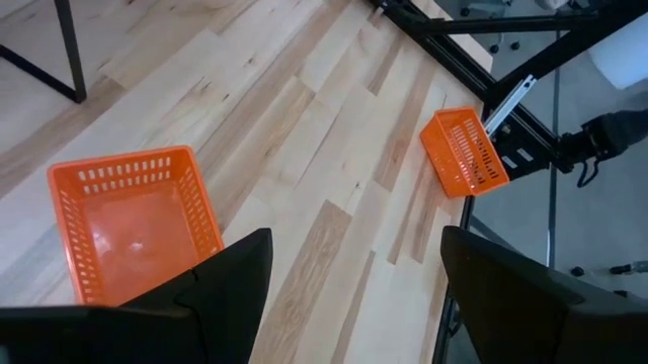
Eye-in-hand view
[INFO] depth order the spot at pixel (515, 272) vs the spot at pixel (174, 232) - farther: spot at pixel (174, 232)
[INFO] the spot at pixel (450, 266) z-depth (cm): 10.0
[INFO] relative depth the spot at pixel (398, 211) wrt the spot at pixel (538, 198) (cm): -213.5
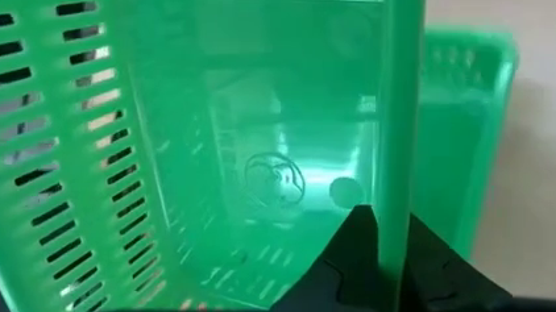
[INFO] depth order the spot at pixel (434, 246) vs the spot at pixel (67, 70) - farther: spot at pixel (67, 70)
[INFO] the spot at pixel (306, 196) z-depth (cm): 17.4
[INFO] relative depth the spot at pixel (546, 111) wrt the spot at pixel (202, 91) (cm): 3.8
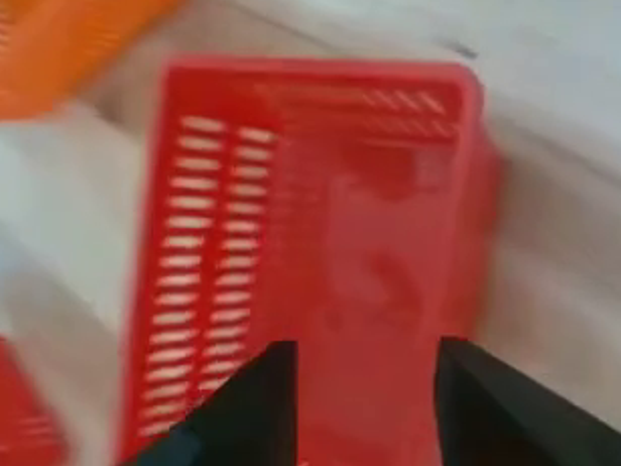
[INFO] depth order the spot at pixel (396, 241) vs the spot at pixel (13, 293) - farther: spot at pixel (13, 293)
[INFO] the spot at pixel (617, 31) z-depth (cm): 20.3
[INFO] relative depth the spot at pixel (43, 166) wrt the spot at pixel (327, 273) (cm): 11.0
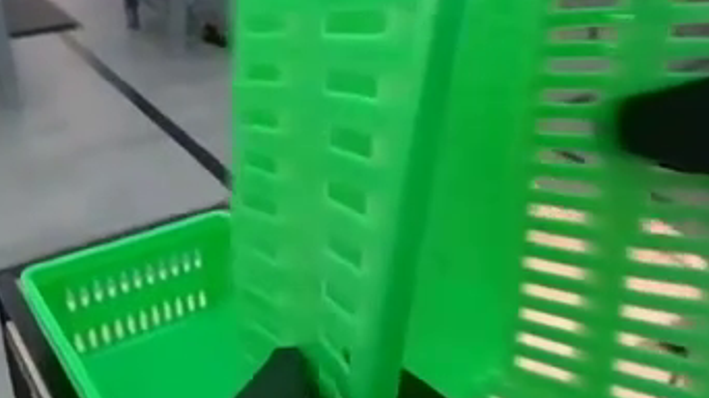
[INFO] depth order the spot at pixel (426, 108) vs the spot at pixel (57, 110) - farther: spot at pixel (57, 110)
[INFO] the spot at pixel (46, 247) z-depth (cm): 212.4
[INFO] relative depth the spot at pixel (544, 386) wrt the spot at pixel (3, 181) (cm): -227.0
